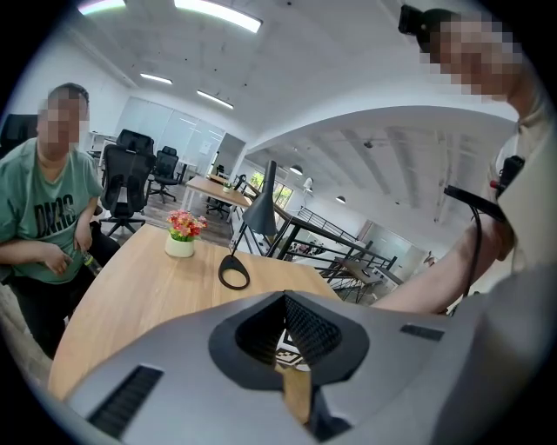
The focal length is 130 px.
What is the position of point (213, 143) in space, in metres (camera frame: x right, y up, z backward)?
(-2.426, 2.985, -4.076)

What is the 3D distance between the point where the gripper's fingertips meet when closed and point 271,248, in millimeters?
1302

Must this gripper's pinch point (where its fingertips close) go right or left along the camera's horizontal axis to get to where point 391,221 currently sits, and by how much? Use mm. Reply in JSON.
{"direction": "right", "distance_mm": 4669}

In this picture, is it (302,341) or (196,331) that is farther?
(302,341)

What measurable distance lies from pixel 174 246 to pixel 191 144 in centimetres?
512.0

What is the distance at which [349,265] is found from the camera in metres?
1.873

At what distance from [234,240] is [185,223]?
179.1 centimetres

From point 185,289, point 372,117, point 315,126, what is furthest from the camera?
point 315,126

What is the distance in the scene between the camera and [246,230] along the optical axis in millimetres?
2281

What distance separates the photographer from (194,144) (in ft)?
12.279

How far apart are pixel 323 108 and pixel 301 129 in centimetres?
44.3

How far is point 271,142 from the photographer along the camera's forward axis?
281.3 centimetres

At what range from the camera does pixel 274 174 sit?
1.726 ft

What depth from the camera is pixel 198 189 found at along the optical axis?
161.2 cm

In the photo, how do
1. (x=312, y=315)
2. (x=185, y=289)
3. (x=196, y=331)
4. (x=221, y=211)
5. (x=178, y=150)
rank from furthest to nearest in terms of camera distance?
(x=178, y=150)
(x=221, y=211)
(x=185, y=289)
(x=312, y=315)
(x=196, y=331)

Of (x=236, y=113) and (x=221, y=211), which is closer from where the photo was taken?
(x=221, y=211)

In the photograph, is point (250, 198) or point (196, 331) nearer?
point (196, 331)

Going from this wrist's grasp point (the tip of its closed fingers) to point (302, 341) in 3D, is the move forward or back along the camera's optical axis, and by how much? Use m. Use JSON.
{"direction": "back", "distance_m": 0.035}

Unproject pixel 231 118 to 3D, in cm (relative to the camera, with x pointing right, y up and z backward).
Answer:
(-177.2, 388.0, -384.9)

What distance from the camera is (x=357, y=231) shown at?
236.27 inches

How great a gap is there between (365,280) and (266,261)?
1578 millimetres

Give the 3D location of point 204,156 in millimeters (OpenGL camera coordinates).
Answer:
(-2768, 2529, -4097)

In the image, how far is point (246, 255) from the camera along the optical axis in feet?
2.493

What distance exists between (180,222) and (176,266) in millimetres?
173

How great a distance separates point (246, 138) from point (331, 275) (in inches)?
208.19

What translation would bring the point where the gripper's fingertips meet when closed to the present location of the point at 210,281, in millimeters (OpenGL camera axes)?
(-282, -169, -350)

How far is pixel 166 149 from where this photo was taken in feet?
7.009
